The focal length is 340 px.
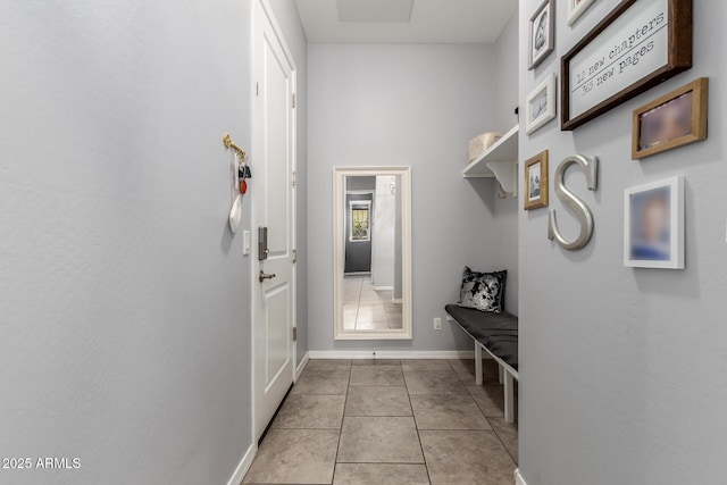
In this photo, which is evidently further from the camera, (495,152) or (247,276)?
(495,152)

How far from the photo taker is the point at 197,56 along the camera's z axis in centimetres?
117

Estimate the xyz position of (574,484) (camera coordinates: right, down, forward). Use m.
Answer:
(0.66, 0.76, 1.05)

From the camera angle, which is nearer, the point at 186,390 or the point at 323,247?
the point at 186,390

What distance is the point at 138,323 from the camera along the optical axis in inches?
34.0

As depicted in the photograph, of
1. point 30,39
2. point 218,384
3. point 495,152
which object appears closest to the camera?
point 30,39

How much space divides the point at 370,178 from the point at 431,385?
1.85 meters

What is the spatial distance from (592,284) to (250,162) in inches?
59.2

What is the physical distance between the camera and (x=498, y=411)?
7.00 feet

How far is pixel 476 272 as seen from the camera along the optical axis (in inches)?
121

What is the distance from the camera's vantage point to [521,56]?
144cm

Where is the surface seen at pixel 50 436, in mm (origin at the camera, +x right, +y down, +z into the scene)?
(-585, 363, 626)

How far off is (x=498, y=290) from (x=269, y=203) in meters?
1.92

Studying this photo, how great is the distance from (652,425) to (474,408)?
5.05 ft

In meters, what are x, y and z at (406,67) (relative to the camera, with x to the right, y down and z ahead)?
(0.40, -1.62, 3.11)

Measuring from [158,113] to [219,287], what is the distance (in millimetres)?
682

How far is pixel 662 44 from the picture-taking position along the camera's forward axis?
713mm

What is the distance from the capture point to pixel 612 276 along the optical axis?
90 cm

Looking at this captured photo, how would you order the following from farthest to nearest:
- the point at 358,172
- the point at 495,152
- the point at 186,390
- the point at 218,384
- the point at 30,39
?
the point at 358,172 > the point at 495,152 > the point at 218,384 > the point at 186,390 > the point at 30,39

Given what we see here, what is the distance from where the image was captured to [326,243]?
10.3 feet

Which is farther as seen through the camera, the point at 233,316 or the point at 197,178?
the point at 233,316

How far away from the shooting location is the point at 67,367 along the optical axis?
2.16ft

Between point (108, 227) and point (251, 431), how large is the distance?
1324mm
